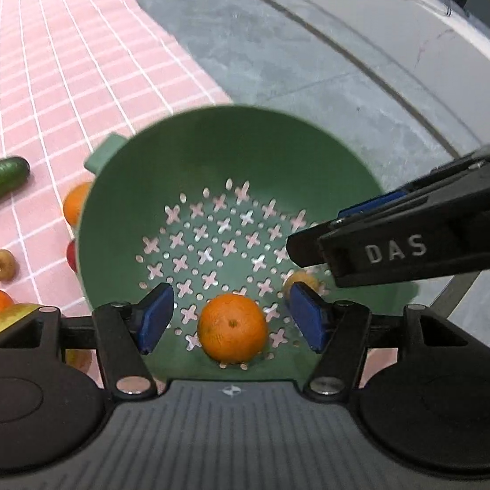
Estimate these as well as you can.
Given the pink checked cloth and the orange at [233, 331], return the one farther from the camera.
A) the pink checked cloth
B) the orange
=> A
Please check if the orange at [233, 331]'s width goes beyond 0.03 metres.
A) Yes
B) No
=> A
